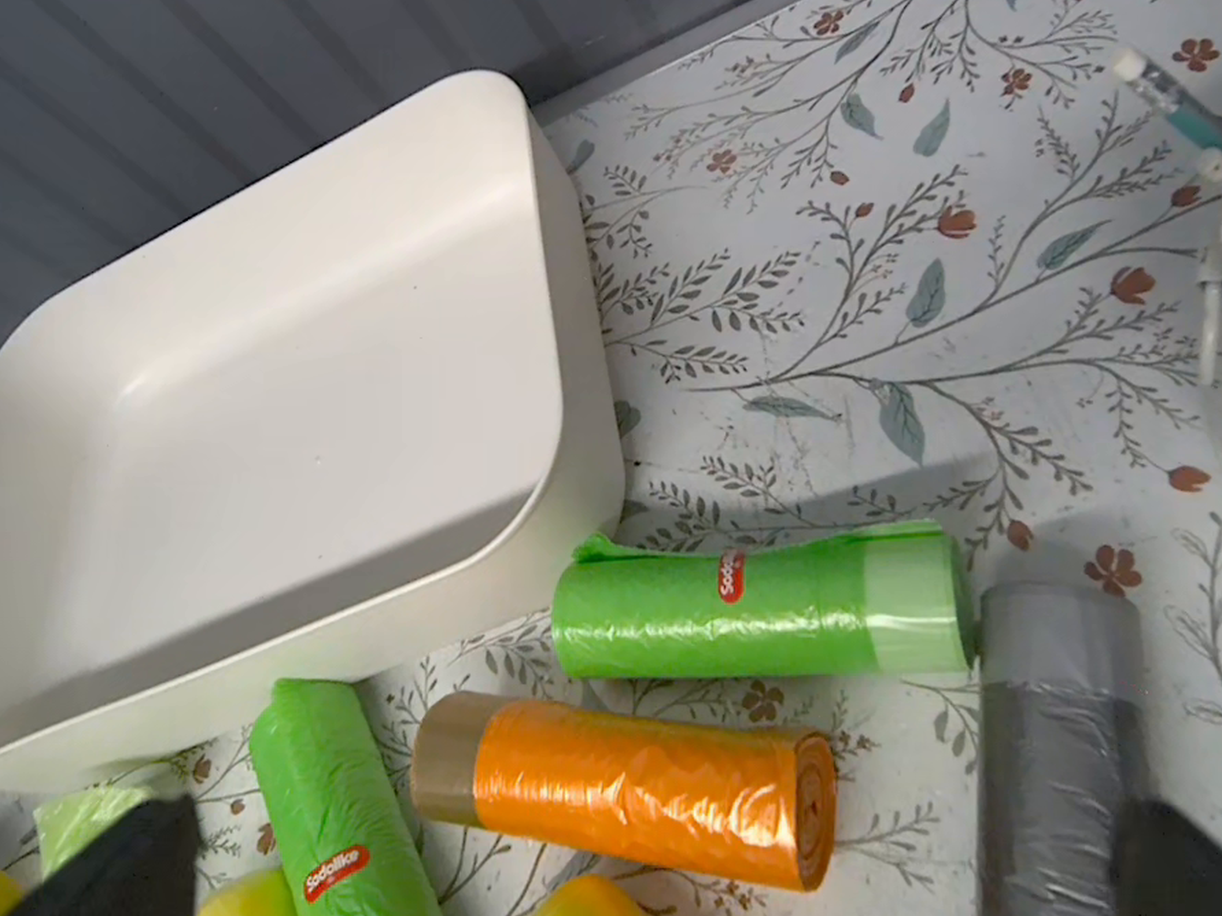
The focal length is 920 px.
- When shrinking the frame from the right edge only, which survives the crop longest, the grey roll at (1055, 802) or the orange roll at (642, 789)?
= the orange roll
- Suppose the robot spins its wrist half a turn around the camera's viewing axis. Would the orange roll at (642, 789) then appear left or right of the grey roll at (1055, 802)?
= right
